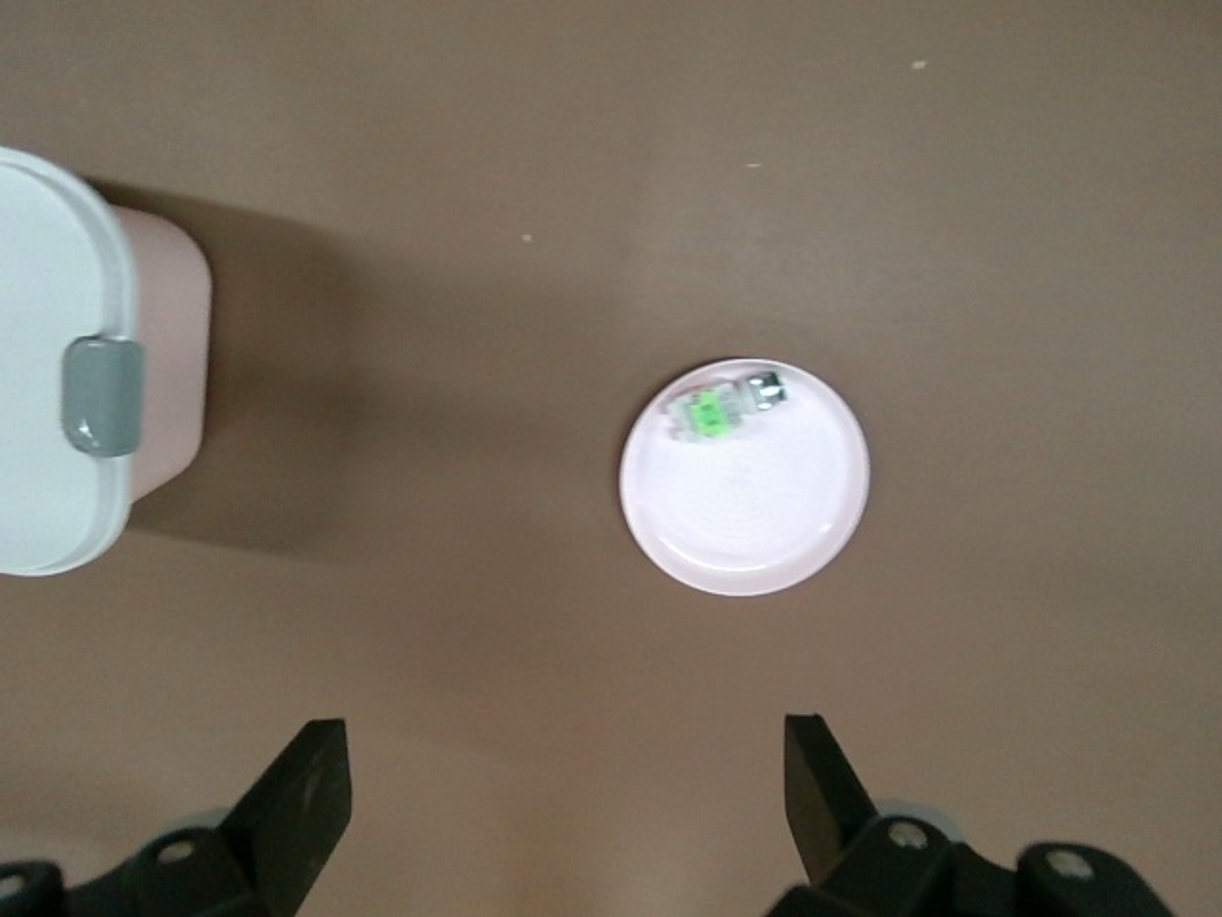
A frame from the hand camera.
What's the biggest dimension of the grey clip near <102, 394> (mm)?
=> 66
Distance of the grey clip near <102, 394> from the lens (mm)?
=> 400
